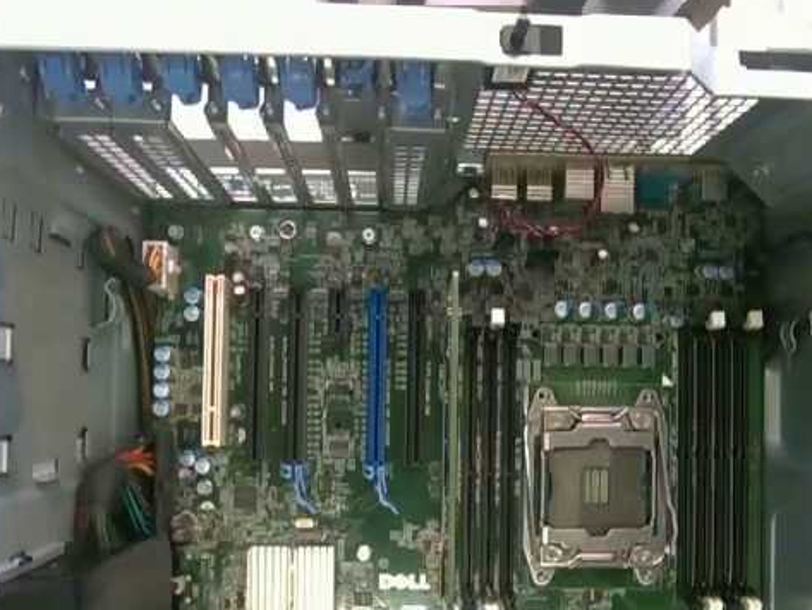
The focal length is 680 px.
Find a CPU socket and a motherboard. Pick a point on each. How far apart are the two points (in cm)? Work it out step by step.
CPU socket: at (598, 500), depth ≈ 35.3 cm
Motherboard: at (548, 506), depth ≈ 35.2 cm
Gap across the image ≈ 2.7 cm
Depth gap = 35.3 − 35.2 = 0.1 cm
Straight-line distance = √(gap across the image² + depth gap²) = √(2.7² + 0.1²) = 2.7 cm
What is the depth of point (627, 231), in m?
0.36
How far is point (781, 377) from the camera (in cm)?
35.1
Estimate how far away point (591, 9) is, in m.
0.38
